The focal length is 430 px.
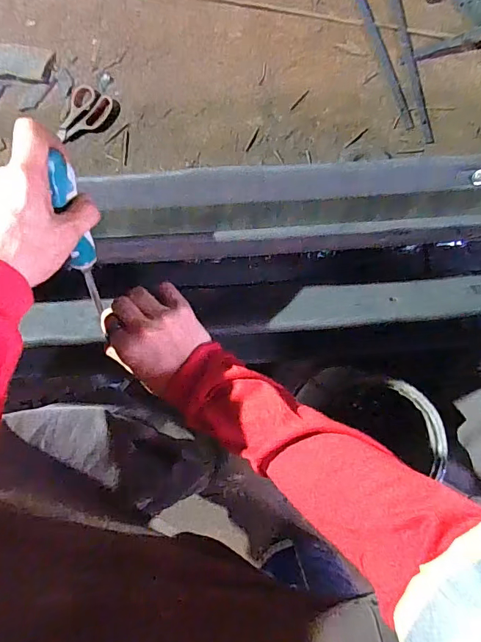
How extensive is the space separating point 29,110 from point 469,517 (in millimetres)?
854

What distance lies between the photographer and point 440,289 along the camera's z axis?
0.439 meters

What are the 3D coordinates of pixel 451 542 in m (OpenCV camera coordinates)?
(0.122, 0.128, 0.251)

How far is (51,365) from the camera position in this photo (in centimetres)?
69.4

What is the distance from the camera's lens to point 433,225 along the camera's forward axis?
0.382 meters

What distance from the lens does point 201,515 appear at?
672 millimetres

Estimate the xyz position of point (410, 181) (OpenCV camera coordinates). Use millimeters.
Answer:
(174, -143, 432)

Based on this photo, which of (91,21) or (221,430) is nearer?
(221,430)

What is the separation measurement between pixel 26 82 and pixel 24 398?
21.52 inches

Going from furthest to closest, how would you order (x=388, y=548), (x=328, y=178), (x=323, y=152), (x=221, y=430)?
(x=323, y=152)
(x=328, y=178)
(x=221, y=430)
(x=388, y=548)

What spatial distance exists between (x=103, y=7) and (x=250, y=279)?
2.126 ft

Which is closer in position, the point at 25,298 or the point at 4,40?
the point at 25,298

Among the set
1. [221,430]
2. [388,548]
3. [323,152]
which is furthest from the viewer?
[323,152]

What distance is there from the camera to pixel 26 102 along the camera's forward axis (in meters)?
0.739

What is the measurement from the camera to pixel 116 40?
2.454ft

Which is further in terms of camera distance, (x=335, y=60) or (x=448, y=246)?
(x=335, y=60)

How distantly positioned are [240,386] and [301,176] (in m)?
0.221

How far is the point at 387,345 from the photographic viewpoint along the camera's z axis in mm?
651

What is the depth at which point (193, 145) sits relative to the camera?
74.3 cm

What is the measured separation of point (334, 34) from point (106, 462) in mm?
801

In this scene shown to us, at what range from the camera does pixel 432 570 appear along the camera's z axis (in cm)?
24.5

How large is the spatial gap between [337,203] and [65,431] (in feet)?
1.130

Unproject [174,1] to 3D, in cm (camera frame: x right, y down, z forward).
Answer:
(-12.1, -58.4, 76.3)
